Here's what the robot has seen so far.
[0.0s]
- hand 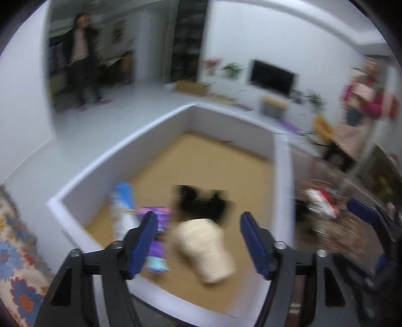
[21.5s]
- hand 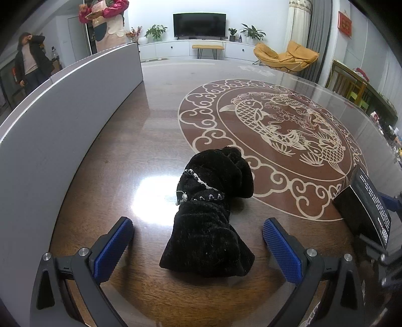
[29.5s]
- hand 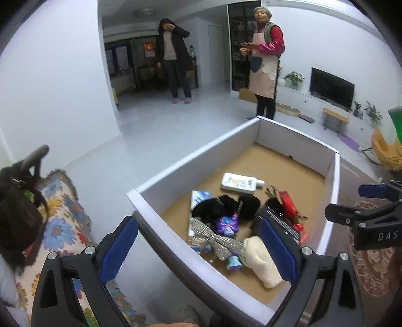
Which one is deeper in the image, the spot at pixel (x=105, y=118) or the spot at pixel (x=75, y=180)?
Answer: the spot at pixel (x=105, y=118)
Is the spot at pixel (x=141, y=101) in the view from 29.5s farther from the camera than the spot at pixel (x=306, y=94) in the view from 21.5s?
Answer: yes
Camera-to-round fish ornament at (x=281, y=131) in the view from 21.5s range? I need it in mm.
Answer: 189 millimetres
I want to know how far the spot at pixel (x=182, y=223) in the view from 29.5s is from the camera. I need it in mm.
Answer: 301 millimetres
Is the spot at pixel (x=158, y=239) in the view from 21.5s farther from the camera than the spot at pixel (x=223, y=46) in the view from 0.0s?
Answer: no
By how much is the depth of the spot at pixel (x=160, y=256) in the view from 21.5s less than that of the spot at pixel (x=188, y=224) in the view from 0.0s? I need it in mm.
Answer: 129 millimetres
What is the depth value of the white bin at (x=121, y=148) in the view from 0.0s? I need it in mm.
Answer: 267 millimetres
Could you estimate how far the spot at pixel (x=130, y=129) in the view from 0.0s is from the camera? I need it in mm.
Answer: 1726 millimetres
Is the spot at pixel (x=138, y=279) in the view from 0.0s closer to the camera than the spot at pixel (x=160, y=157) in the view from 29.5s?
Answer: yes
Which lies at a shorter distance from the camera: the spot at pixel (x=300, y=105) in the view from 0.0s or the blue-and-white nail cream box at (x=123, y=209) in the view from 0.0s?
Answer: the blue-and-white nail cream box at (x=123, y=209) in the view from 0.0s
